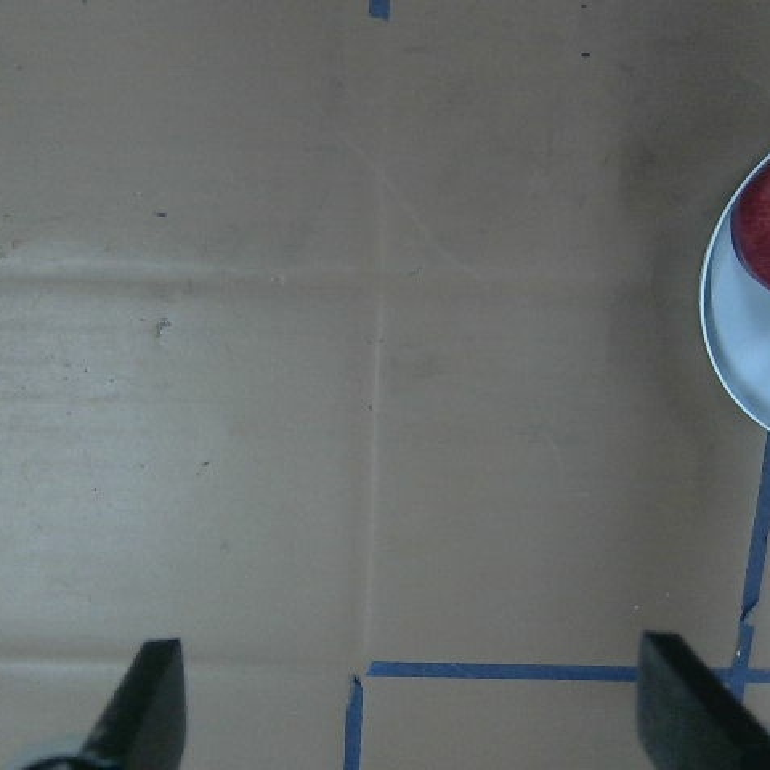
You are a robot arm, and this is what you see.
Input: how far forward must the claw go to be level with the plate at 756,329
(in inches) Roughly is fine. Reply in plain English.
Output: For the fingertips to be even with the plate at 756,329, the arm must advance 10 inches.
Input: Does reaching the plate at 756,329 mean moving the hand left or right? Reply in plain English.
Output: The plate at 756,329 lies to the gripper's right.
